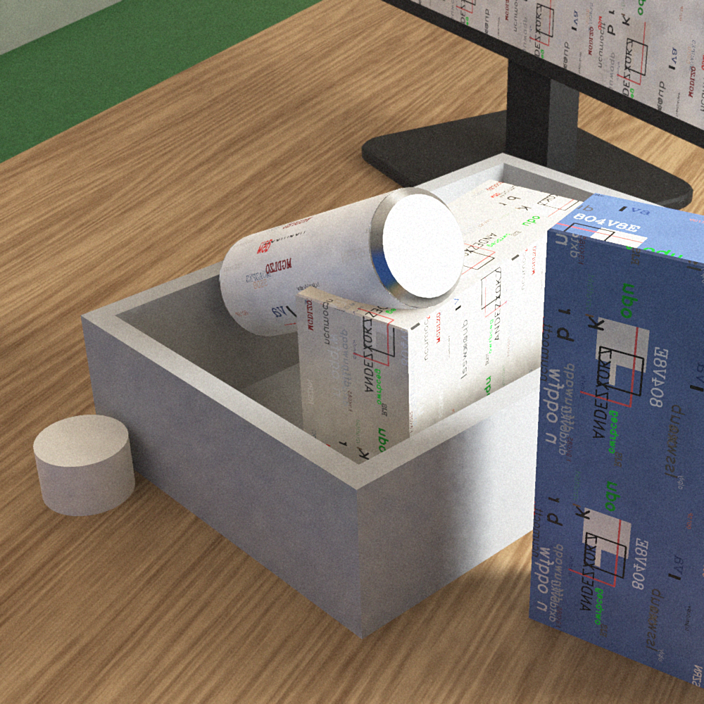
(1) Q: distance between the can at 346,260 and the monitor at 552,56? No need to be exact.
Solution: Roughly 37 cm
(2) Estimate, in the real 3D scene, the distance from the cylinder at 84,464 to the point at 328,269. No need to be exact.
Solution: Roughly 15 cm
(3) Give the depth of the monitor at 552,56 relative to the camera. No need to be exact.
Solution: Roughly 86 cm
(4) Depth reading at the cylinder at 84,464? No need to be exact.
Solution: Roughly 59 cm
